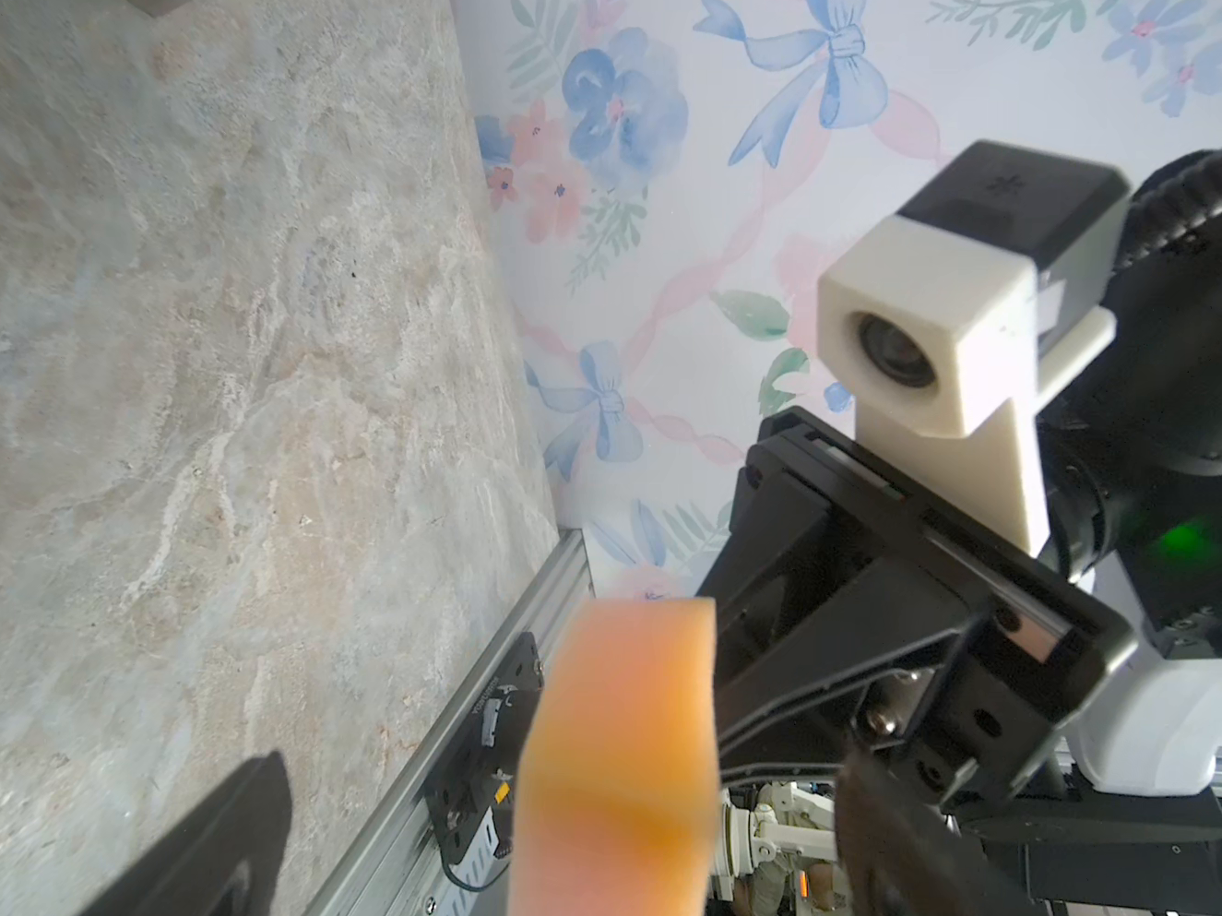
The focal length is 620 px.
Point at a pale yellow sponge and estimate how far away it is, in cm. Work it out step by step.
Position in the image: (614, 819)
Edges: (518, 779), (718, 792)
Span in the image = sqrt((718 - 518)^2 + (792 - 779)^2) = 200 px
Physical span: about 3.0 cm
Depth = focal length * physical span / span in the image = 620 * 3.0 / 200 = 9.3 cm
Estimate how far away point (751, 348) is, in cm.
69.4
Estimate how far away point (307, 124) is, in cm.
41.1
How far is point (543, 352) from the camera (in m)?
0.776
